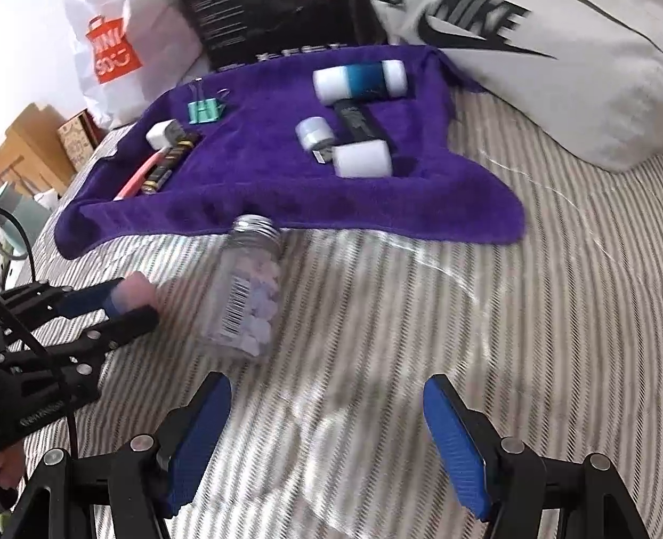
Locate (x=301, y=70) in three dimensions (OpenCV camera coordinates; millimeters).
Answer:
(-30, -212, 302)

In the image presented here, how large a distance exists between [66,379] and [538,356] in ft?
0.755

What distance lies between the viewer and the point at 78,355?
0.128 m

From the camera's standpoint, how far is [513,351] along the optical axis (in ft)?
0.465

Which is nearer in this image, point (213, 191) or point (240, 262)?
point (240, 262)

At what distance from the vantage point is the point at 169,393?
0.560 ft

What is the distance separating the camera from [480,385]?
0.452ft

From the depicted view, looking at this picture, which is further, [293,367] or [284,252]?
[284,252]

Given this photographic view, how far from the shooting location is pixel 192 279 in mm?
213

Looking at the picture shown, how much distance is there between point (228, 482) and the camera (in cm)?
13.6

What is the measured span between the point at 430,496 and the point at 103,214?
0.319 m

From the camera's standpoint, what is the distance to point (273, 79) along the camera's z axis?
31.4 cm

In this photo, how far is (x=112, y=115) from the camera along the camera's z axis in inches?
15.61

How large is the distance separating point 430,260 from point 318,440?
11.2 centimetres

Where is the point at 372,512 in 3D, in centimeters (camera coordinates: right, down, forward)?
(1.9, 10.8, 11.7)

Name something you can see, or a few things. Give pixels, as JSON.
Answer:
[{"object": "clear jar", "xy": [249, 293]}, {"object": "white Nike bag", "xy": [561, 48]}]

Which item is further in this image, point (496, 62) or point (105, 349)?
point (496, 62)

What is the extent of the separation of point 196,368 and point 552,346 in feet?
0.650
